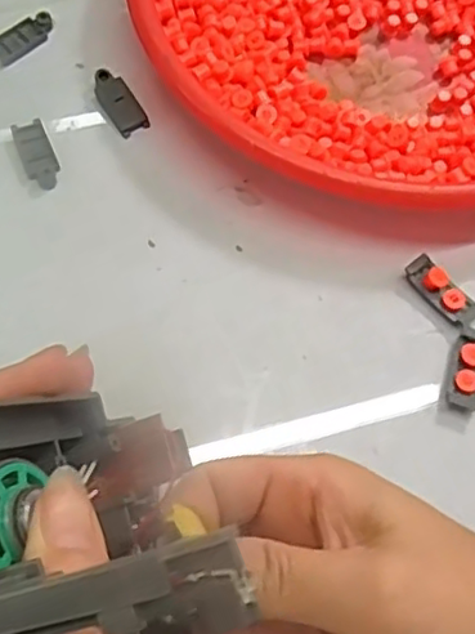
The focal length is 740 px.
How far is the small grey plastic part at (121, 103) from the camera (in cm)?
35.3
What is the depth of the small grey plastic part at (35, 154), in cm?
34.1
